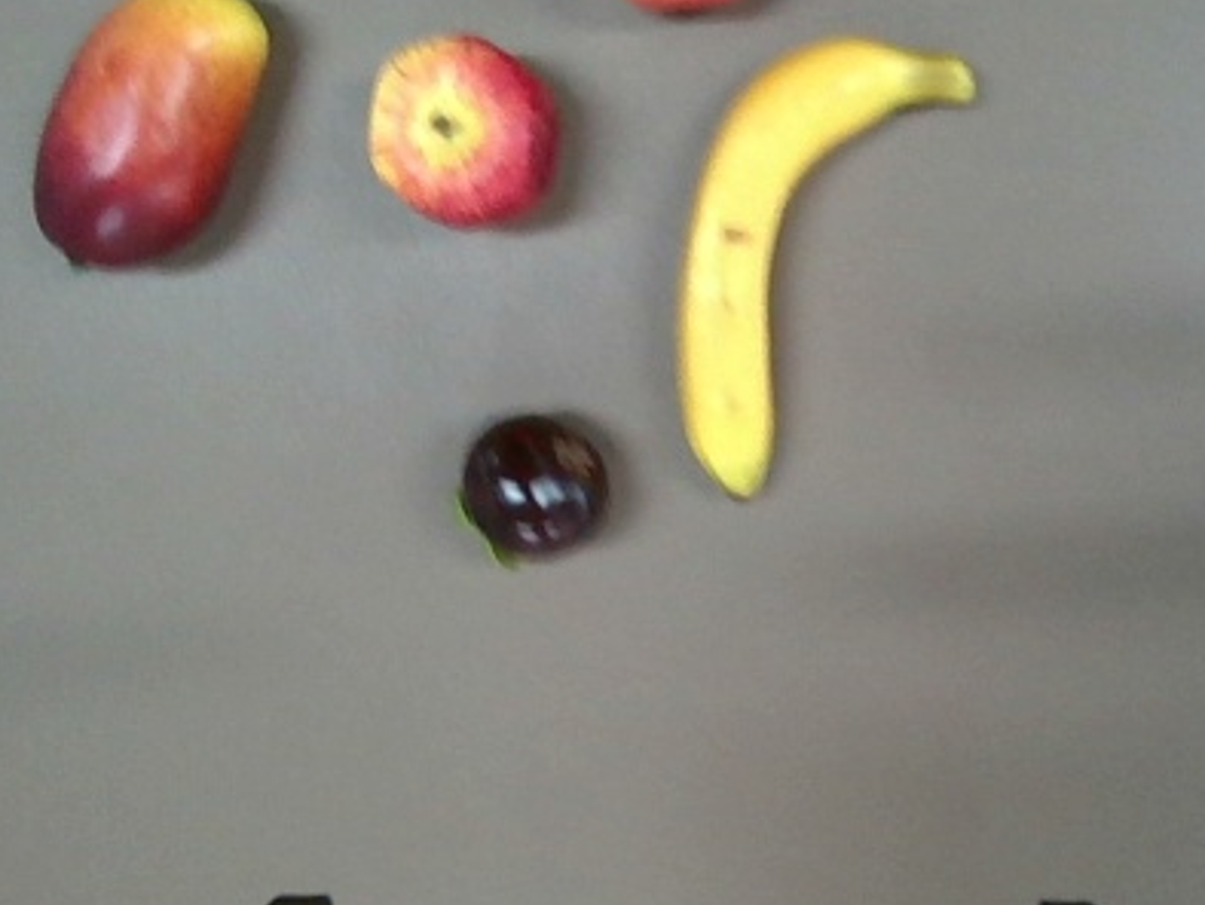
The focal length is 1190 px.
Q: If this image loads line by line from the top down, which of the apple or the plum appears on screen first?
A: The apple.
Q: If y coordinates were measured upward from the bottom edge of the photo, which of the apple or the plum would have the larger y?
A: The apple.
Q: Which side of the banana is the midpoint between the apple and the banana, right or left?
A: Left.
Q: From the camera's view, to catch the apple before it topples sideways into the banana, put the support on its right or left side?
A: Right.
